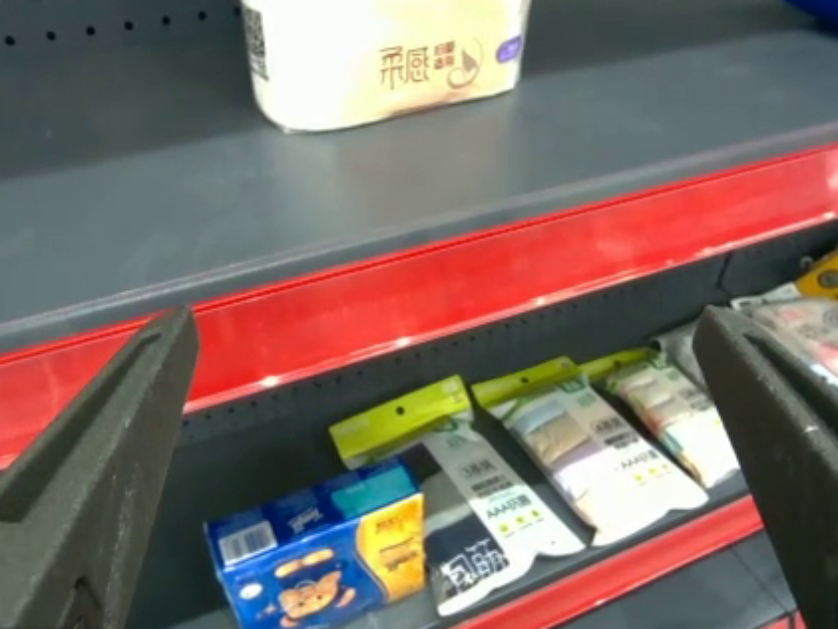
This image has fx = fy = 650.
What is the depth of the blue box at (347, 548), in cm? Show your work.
True span ≈ 15.7 cm
Endpoints: (226, 593), (420, 522)
Apparent span = √((420 − 226)² + (593 − 522)²) = 207 px
Distance from the camera = focal length × true span / apparent span = 650 × 15.7 / 207 = 49.3 cm
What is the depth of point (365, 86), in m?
0.338
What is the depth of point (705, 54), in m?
0.433
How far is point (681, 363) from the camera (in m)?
0.776
